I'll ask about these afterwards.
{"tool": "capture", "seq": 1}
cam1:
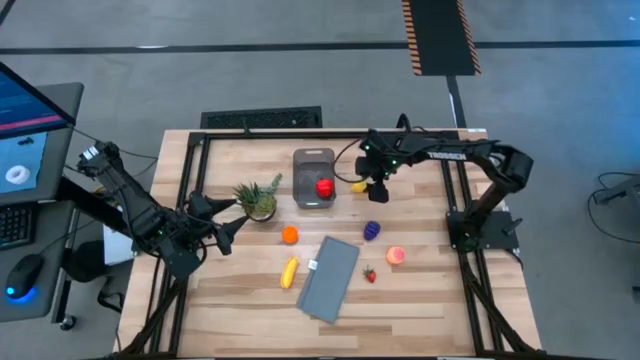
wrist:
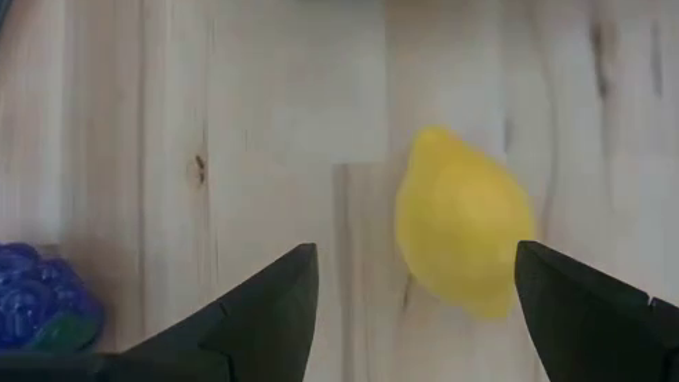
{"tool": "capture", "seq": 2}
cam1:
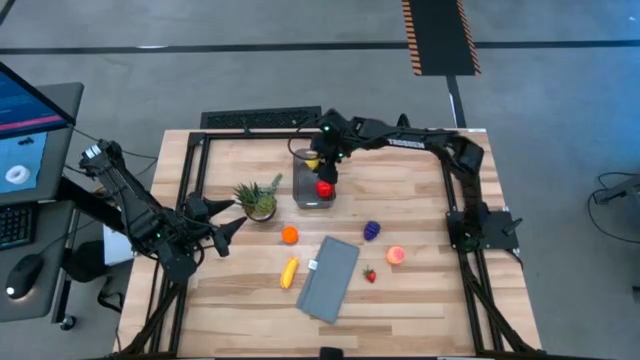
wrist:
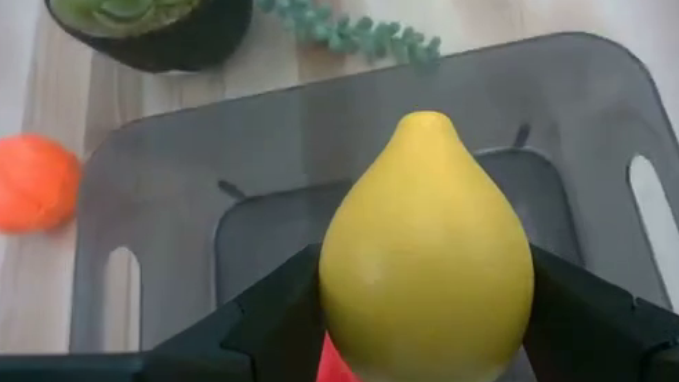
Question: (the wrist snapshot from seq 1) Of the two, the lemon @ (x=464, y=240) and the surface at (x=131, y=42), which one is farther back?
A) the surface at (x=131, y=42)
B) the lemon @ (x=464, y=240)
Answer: A

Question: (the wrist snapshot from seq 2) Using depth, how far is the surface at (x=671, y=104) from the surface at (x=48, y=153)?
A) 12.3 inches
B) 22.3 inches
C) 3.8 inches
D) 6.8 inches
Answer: A

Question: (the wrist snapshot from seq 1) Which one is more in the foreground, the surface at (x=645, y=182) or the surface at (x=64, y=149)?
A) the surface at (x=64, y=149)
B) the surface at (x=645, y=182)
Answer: B

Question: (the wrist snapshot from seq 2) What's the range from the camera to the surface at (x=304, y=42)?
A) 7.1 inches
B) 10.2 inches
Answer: B

